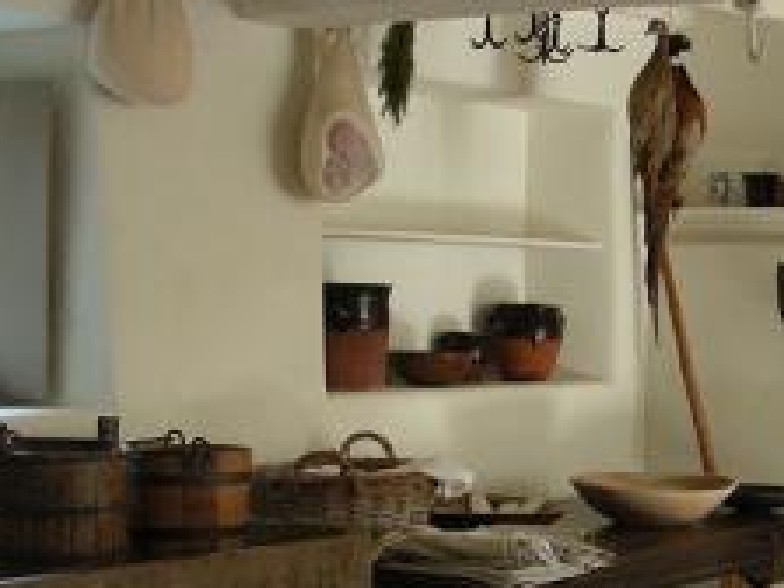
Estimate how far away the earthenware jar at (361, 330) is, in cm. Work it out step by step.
Edge pixels: (356, 282), (356, 391)
Physical span ~ 29.5 cm
Span in pixels = 391 - 282 = 109 px
Focal length ~ 1610 px
Distance from the camera = focal length * physical span / span in pixels = 1610 * 29.5 / 109 = 435.7 cm
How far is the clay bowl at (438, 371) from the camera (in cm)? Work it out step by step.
Edge pixels: (390, 368), (477, 369)
Physical span ~ 25.2 cm
Span in pixels = sqrt((477 - 390)**2 + (369 - 368)**2) = 87 px
Distance from the camera = focal length * physical span / span in pixels = 1610 * 25.2 / 87 = 466.3 cm
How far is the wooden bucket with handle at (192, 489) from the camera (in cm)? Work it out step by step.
Edge pixels: (132, 487), (253, 487)
Physical span ~ 22.8 cm
Span in pixels = 253 - 132 = 121 px
Distance from the camera = focal length * physical span / span in pixels = 1610 * 22.8 / 121 = 303.4 cm
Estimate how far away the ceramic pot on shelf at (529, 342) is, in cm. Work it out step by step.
Edge pixels: (484, 332), (564, 332)
Physical span ~ 25.3 cm
Span in pixels = 564 - 484 = 80 px
Distance from the camera = focal length * physical span / span in pixels = 1610 * 25.3 / 80 = 509.2 cm
